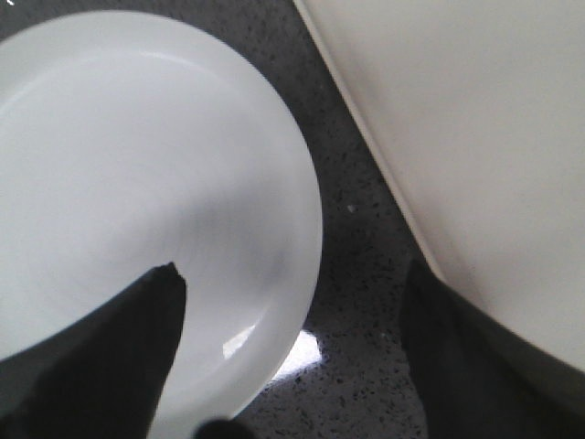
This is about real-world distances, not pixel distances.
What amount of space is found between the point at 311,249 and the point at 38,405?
131 mm

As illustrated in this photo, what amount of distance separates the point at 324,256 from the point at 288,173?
39 mm

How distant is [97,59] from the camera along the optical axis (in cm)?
19.9

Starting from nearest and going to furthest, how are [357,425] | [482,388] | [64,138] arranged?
[482,388] < [357,425] < [64,138]

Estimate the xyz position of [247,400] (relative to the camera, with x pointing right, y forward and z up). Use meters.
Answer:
(-0.018, 0.177, -0.079)

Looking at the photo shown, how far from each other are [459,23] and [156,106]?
5.28 inches

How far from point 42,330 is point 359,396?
0.14 m

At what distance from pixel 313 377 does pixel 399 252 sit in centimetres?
6.3

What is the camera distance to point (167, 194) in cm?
19.9

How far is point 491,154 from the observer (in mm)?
182

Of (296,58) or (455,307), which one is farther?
(296,58)

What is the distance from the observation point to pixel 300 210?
19.1 centimetres

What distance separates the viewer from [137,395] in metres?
0.10

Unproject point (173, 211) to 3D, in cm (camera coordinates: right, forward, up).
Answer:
(-5.3, 19.8, -0.6)

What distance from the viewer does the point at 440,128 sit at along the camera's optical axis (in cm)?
18.5

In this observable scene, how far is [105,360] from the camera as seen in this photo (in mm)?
85

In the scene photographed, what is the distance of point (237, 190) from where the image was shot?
0.20m

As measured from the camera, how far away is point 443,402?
9.7cm

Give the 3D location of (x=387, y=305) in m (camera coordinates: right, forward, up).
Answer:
(0.039, 0.185, -0.044)

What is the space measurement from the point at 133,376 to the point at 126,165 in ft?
0.41

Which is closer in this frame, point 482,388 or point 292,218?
point 482,388

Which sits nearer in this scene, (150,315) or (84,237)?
(150,315)

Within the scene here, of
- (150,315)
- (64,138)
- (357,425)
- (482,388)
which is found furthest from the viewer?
(64,138)
